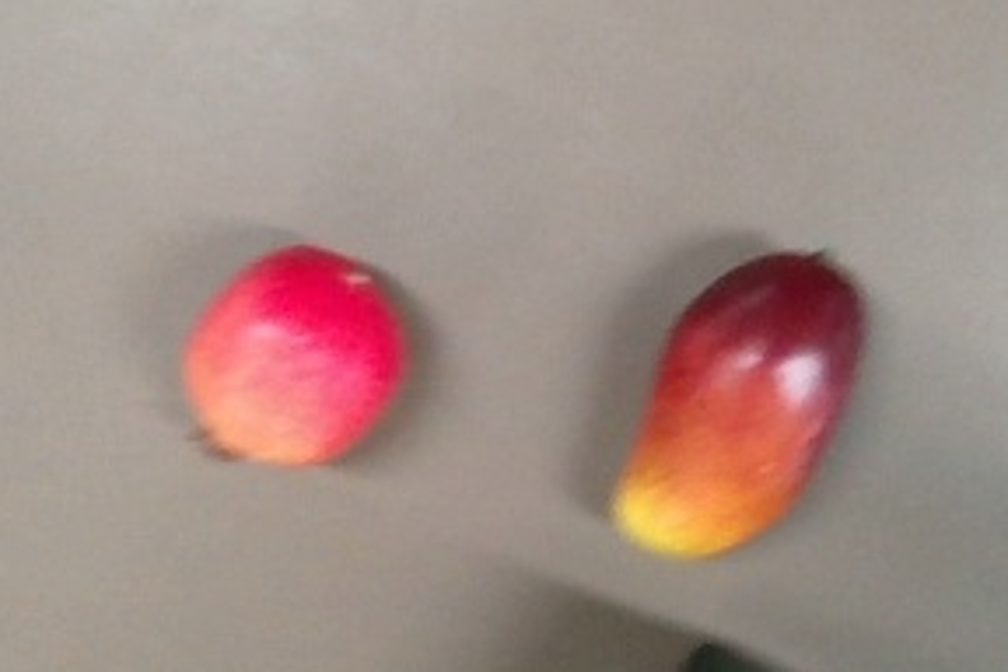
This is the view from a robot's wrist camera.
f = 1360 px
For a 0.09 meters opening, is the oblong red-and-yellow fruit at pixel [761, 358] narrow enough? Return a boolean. true
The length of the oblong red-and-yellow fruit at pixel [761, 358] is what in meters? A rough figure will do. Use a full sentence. Lengthwise, the oblong red-and-yellow fruit at pixel [761, 358] comes in at around 0.11 meters.
